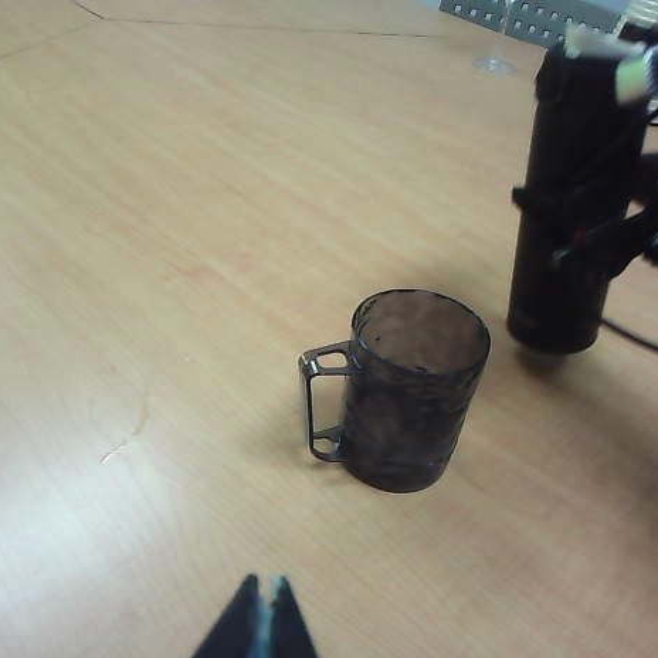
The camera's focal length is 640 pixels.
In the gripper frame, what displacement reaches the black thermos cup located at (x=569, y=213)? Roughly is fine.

right: 15 cm, down: 4 cm and forward: 30 cm

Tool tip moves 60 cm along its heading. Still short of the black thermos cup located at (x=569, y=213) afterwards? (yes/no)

no

